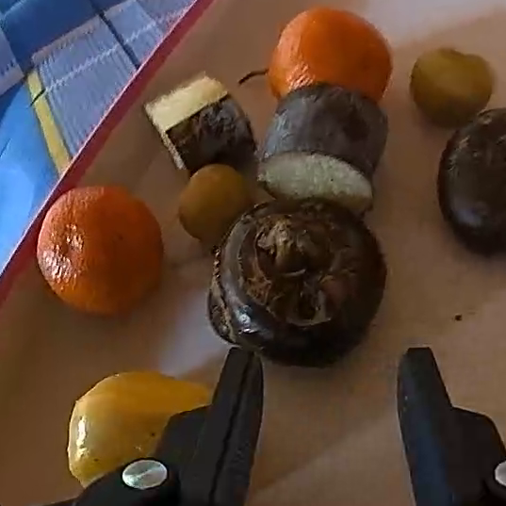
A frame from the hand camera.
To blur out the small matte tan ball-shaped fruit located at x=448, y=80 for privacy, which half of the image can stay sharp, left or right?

left

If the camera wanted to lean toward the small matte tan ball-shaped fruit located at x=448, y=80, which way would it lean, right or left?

right

